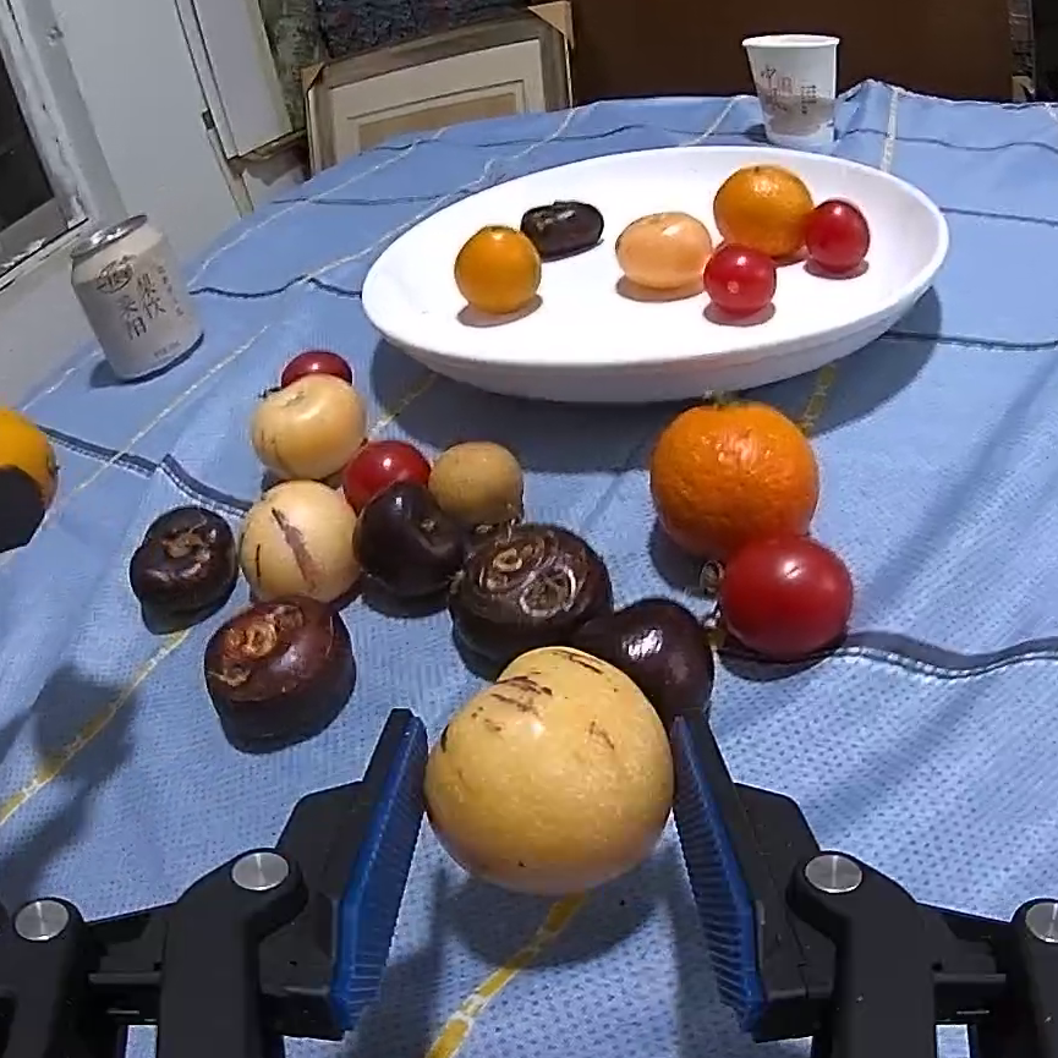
Using a camera frame where z increases straight out from the lens, is the z value of the paper cup larger than that of the pale yellow fruit @ (548, 785)?
Answer:
yes
Turn this picture through a half turn: is the orange @ (732, 471) then on the right or left of it?
Answer:
left
To drag a selection box from the center of the pale yellow fruit @ (548, 785) to the center of the orange @ (732, 471) in top-origin pixel coordinates, would the y displacement be positive or negative?
Answer:
negative
Suppose the picture is mirrored left-to-right. Is the orange @ (732, 471) then to the right or left of the pale yellow fruit @ (548, 785)?
Answer:
left
If you widened the canvas to add room next to the pale yellow fruit @ (548, 785) on the side away from the paper cup, which edge would you extend, left or right?
Answer:
left
Does a band rising from the image's bottom edge touch the pale yellow fruit @ (548, 785) before it touches the paper cup?
Answer:
yes
